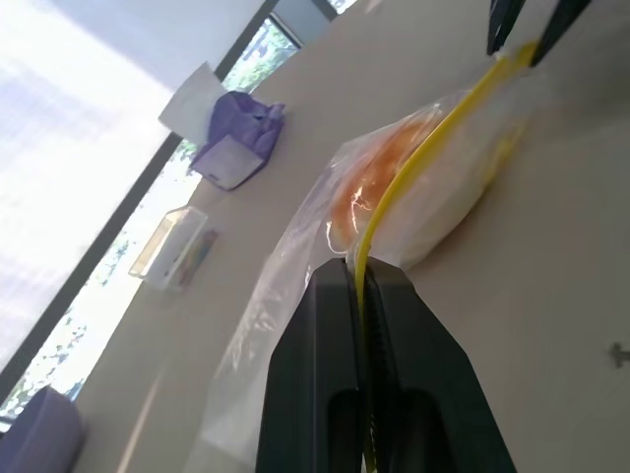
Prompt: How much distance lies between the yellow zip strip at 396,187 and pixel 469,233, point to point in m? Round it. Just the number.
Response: 0.09

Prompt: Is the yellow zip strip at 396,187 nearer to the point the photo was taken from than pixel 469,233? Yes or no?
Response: yes

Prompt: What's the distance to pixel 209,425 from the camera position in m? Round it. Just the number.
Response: 0.25

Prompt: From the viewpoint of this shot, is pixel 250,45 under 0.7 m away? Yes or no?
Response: no

